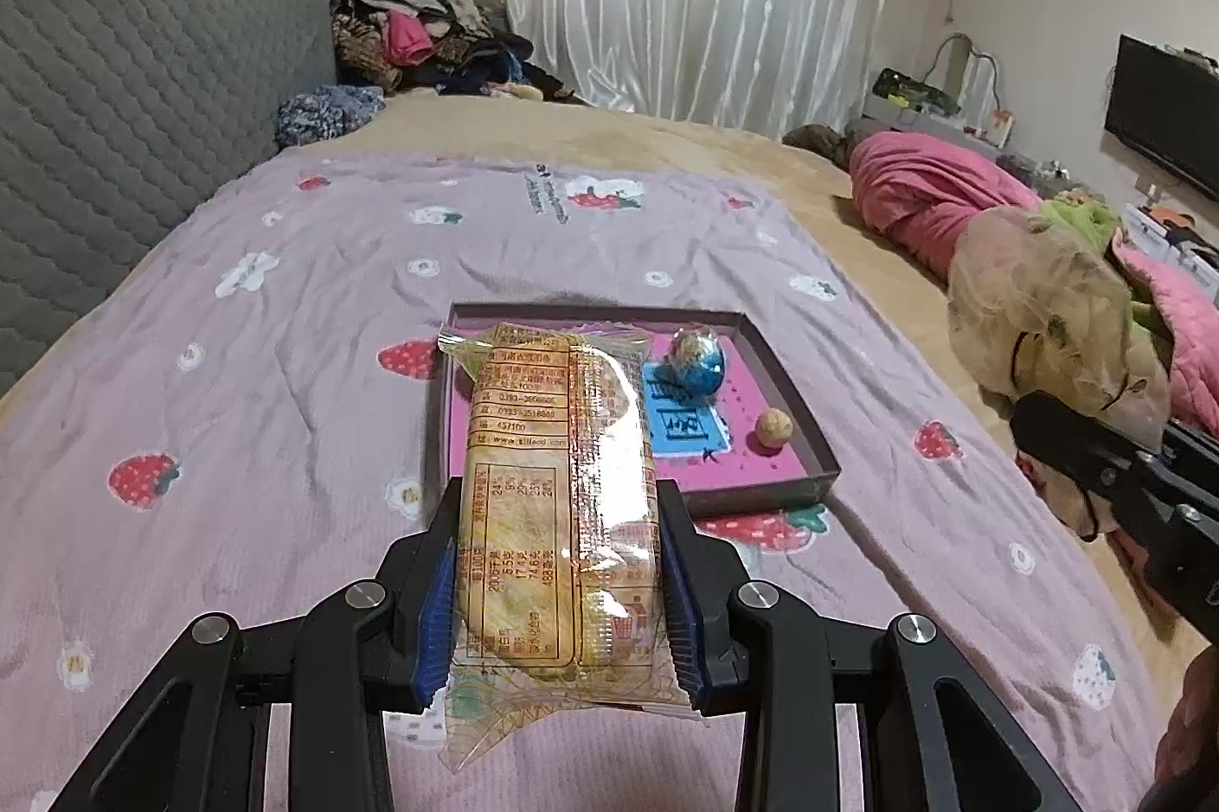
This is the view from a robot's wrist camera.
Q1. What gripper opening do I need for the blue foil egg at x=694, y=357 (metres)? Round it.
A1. Approximately 0.05 m

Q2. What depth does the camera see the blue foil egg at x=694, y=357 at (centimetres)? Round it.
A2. Approximately 45 cm

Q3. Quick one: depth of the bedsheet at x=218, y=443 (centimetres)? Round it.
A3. Approximately 34 cm

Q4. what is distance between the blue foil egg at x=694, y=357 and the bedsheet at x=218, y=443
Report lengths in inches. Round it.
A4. Approximately 16 in

